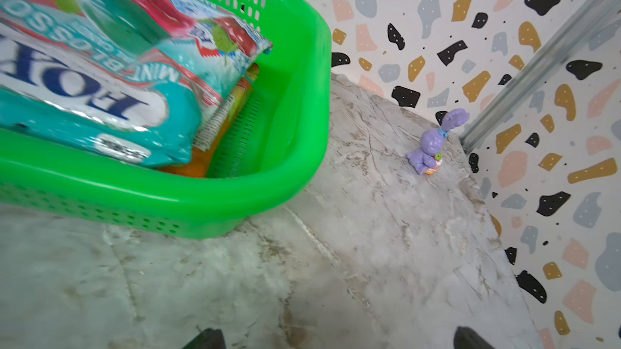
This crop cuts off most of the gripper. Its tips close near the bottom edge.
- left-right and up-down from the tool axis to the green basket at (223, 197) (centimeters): left: 5, up: 5
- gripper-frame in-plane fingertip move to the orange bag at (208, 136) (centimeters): left: 9, up: 5
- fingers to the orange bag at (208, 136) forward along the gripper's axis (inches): 4
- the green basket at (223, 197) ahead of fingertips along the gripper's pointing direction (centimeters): 2
